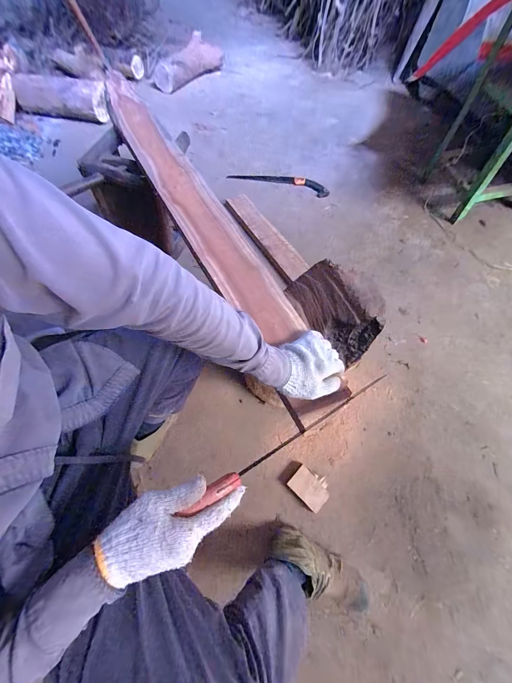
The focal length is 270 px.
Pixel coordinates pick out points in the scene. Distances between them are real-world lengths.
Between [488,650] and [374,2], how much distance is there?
3083 mm

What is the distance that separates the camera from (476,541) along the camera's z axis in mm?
770

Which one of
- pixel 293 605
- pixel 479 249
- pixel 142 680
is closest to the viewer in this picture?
pixel 142 680

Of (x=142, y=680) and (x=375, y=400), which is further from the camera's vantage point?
(x=375, y=400)

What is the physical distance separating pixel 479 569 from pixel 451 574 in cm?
8.4

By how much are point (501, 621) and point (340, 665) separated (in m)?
0.45

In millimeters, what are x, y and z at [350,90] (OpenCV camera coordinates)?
(660, -1752, 1858)

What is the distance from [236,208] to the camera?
1226 mm

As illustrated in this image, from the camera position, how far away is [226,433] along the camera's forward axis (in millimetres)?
876

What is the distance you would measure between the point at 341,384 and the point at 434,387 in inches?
26.45

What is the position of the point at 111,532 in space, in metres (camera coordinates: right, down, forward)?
(-0.156, 0.206, 0.285)

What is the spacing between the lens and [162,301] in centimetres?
29.6

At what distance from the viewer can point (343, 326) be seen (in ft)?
2.12

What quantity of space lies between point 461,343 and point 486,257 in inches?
21.03

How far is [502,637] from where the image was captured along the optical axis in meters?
0.68

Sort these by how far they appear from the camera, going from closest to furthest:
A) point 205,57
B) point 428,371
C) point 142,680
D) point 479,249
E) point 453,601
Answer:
1. point 142,680
2. point 453,601
3. point 428,371
4. point 479,249
5. point 205,57

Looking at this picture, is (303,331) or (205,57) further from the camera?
(205,57)

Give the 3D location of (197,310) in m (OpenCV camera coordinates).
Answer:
(-0.071, -0.038, 0.322)

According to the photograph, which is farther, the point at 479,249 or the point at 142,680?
the point at 479,249

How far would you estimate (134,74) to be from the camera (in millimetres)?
1684

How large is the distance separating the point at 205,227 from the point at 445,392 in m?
0.98

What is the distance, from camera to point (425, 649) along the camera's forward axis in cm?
66.9

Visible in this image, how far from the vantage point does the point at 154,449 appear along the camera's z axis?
70.3cm
